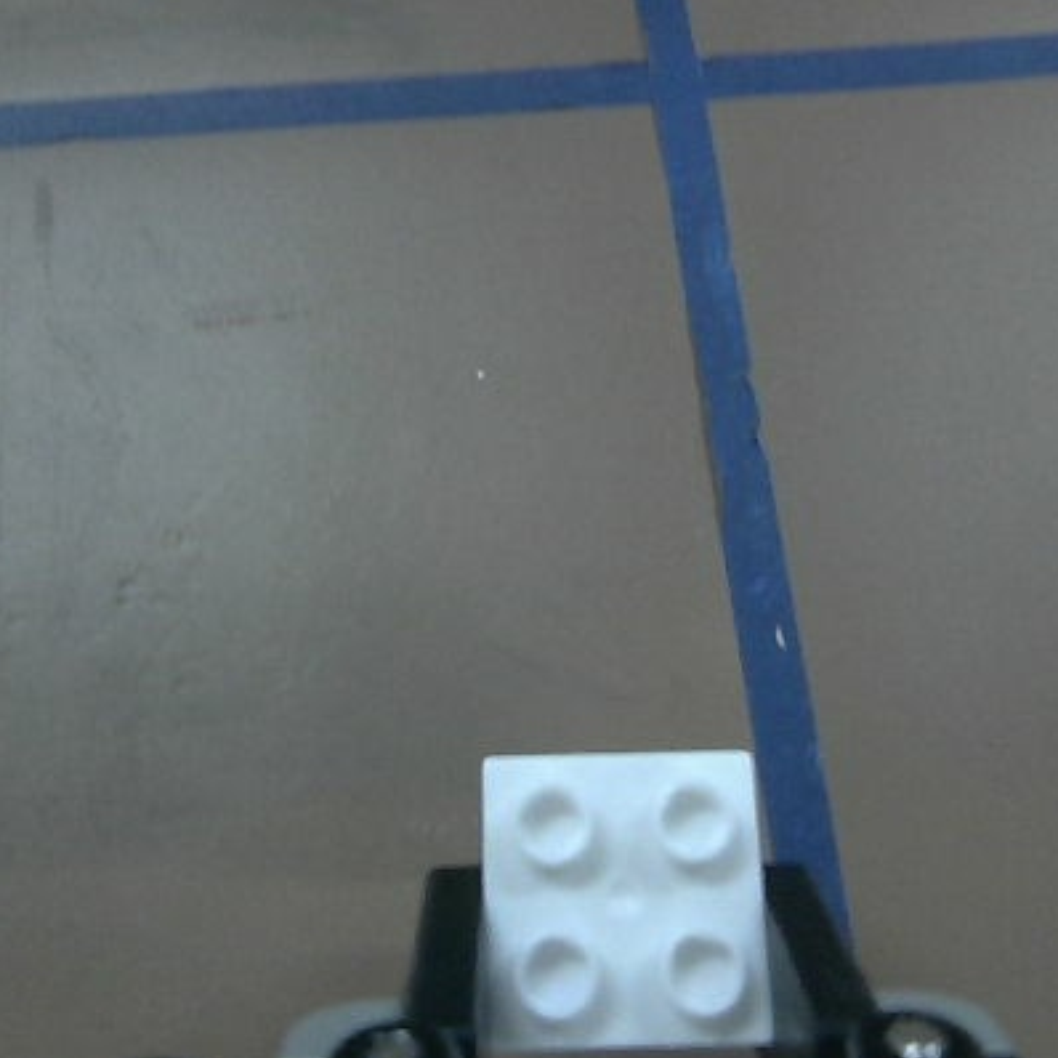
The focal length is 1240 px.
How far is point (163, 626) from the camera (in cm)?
20.0
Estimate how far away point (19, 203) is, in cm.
22.8
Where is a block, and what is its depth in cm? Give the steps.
Location: (618, 859)
Opposite edges: (621, 755), (627, 1045)
Size in the image = √((627 − 621)² + (1045 − 755)²) = 290 px
Physical size ≈ 3.1 cm
Depth = focal length × physical size / size in the image = 1240 × 3.1 / 290 = 13.3 cm
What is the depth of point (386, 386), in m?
0.215
